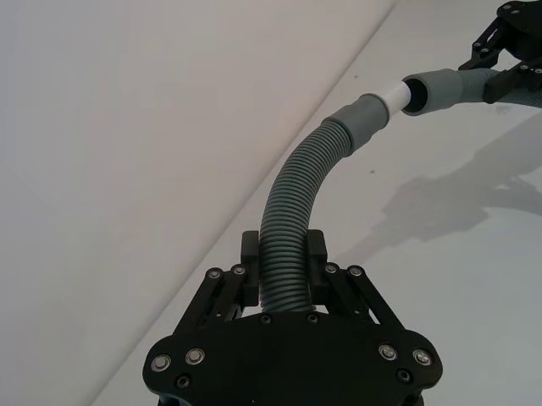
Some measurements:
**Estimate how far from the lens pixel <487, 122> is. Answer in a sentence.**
The depth is 17.3 inches.

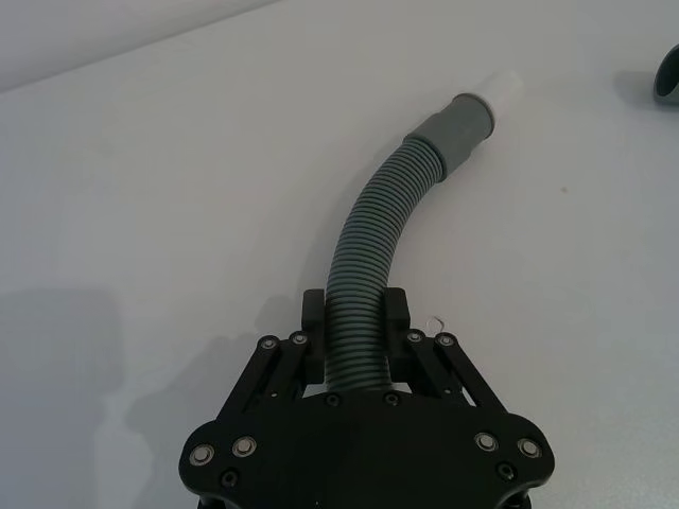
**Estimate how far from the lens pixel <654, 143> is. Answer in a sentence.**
The depth is 7.9 inches.

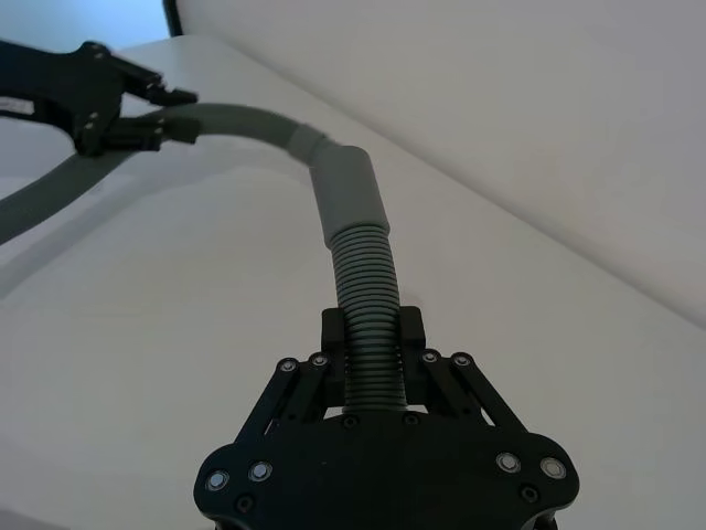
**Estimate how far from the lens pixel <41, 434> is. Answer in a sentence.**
The depth is 9.5 inches.

